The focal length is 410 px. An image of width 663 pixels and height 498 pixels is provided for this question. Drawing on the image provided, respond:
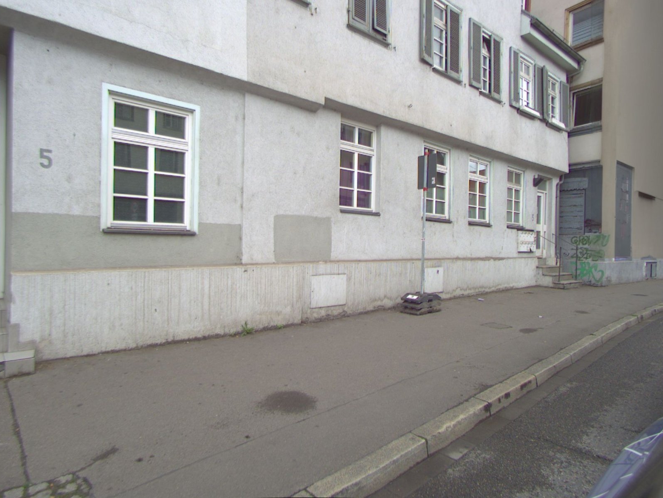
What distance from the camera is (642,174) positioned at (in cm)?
1485

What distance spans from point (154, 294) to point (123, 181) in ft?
4.59

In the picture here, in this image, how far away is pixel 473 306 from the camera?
341 inches

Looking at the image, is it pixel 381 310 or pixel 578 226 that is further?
pixel 578 226

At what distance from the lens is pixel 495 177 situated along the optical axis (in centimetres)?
1125

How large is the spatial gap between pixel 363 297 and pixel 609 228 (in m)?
10.4

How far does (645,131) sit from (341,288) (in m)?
14.5

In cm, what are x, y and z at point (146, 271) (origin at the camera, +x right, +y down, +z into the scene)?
(-227, 26, 490)

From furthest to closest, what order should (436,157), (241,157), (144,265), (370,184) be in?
1. (436,157)
2. (370,184)
3. (241,157)
4. (144,265)

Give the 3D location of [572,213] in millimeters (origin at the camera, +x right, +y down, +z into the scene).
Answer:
(8258, -1193, 14710)

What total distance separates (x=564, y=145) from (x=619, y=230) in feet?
11.6

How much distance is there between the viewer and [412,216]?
878cm

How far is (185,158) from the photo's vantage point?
537 cm

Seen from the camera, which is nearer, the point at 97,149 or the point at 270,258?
the point at 97,149

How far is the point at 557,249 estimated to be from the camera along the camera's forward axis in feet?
46.2

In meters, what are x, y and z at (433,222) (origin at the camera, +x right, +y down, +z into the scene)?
(2.24, -0.56, 9.30)

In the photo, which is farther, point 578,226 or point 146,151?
point 578,226

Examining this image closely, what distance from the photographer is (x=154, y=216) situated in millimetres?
5186

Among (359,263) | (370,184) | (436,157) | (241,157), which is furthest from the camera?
(436,157)

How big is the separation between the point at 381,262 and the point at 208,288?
11.8ft

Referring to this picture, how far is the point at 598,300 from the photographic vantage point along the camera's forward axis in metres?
9.92

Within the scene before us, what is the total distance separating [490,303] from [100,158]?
26.1ft

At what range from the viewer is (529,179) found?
12.7m
